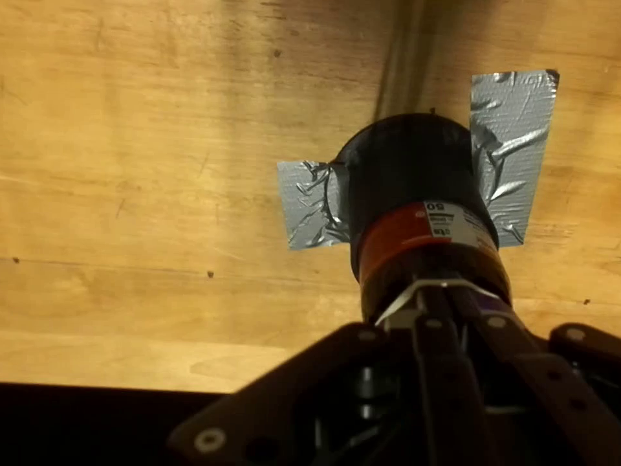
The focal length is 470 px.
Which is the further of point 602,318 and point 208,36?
point 602,318

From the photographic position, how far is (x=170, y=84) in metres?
0.271

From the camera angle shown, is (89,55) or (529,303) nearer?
(89,55)

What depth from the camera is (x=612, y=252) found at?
33.1 cm

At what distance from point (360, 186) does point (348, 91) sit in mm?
55

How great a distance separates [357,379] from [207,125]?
20.9 centimetres

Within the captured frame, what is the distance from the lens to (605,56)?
0.248 m

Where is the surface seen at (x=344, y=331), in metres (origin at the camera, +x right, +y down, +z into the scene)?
(0.009, 0.025, 0.120)

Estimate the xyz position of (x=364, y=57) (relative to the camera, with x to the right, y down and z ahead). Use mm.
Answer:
(29, -95, 256)

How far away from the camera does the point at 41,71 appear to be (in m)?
0.271

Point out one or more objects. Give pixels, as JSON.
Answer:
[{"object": "pale rubber band", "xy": [433, 283]}]

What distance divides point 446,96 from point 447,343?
19.1 cm

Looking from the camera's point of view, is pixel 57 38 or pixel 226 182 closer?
pixel 57 38

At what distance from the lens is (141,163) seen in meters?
0.303

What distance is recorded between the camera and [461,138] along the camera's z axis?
0.894 feet

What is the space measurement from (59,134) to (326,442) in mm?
259

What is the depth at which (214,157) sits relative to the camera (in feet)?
0.979

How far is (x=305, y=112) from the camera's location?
0.278 metres
